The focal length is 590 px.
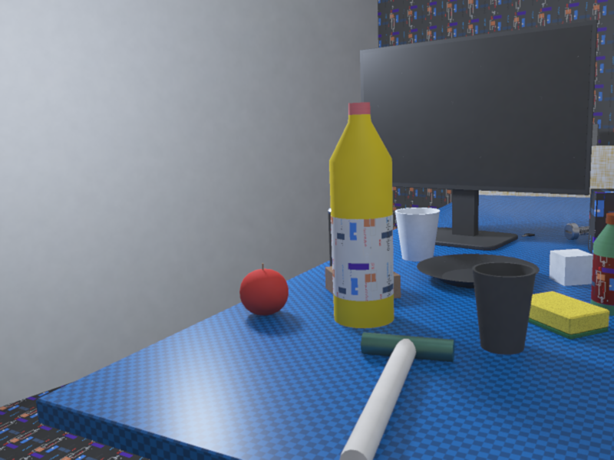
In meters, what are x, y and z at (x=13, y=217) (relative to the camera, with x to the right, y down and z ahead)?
(-1.272, -0.055, 2.571)

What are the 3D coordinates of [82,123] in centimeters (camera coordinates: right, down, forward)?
(-104.0, -49.6, 275.0)

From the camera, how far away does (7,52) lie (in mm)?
2489

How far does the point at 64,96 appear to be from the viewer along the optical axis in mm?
2680

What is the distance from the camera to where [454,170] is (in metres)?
1.38

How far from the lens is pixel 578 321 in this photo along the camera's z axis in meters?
0.76

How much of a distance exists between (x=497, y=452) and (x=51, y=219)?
2560 mm

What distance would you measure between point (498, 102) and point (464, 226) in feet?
0.96

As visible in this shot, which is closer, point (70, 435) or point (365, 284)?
point (365, 284)

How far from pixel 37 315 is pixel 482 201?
6.545ft

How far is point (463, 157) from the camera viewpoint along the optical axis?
1.36 meters

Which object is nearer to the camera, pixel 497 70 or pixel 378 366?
pixel 378 366

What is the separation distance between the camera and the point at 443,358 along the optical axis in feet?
2.29

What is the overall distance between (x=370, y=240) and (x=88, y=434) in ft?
1.37

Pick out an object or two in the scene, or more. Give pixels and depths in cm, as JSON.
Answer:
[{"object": "cup", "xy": [417, 232], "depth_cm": 118.9}, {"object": "bolt", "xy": [575, 231], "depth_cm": 133.3}, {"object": "monitor", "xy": [486, 117], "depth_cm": 131.0}]

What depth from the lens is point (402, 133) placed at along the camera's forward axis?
1.45m

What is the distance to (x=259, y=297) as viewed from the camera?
870 mm

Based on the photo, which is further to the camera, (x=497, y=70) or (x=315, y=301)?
(x=497, y=70)
